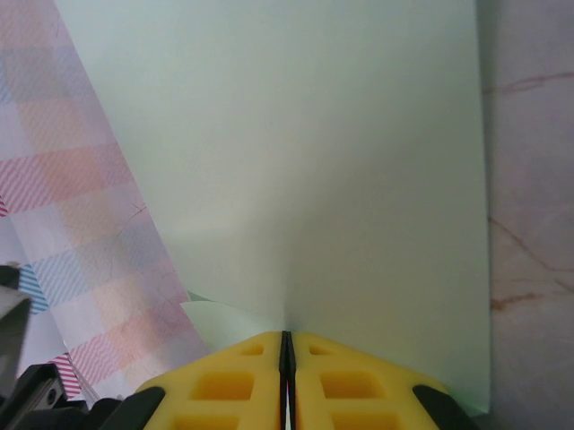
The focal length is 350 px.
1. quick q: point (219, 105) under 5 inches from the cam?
yep
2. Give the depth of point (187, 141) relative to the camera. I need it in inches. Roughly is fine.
Somewhere near 4 inches.
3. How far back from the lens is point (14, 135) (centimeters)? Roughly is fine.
Estimated at 29 centimeters.
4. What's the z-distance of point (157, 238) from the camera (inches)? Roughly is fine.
It's roughly 5 inches from the lens.
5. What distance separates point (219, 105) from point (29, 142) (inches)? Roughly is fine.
Somewhere around 10 inches.
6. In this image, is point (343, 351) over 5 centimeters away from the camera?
yep
